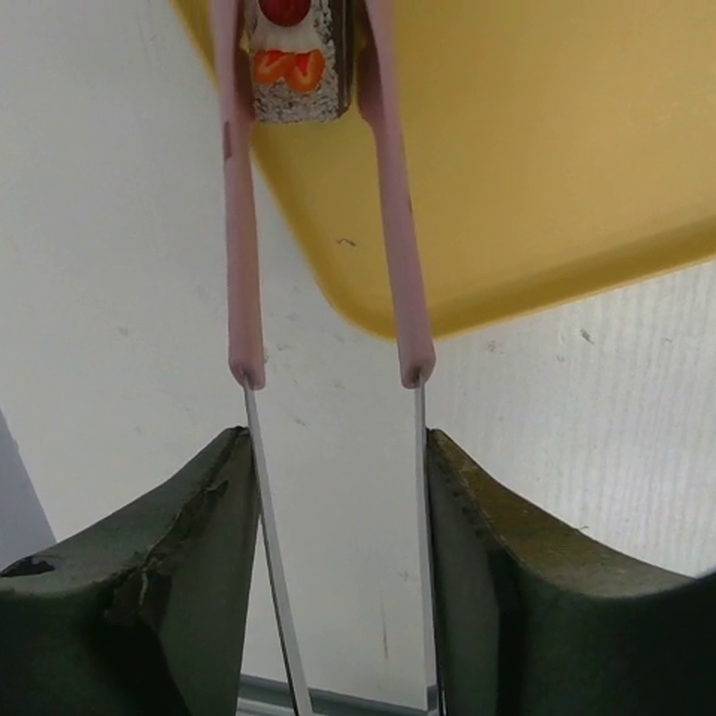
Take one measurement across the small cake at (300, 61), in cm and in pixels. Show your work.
True size ≈ 2.6 cm
Edges: (251, 61), (351, 61)
Size in pixels = 351 - 251 = 100 px
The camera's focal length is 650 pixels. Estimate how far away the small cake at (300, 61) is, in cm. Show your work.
Distance from the camera = focal length * true size / size in pixels = 650 * 2.6 / 100 = 16.9 cm
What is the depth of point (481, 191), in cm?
22.5
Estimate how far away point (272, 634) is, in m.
0.40
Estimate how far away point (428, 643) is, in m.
0.36
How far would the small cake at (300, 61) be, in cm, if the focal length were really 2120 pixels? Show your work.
Distance from the camera = focal length * true size / size in pixels = 2120 * 2.6 / 100 = 55.1 cm
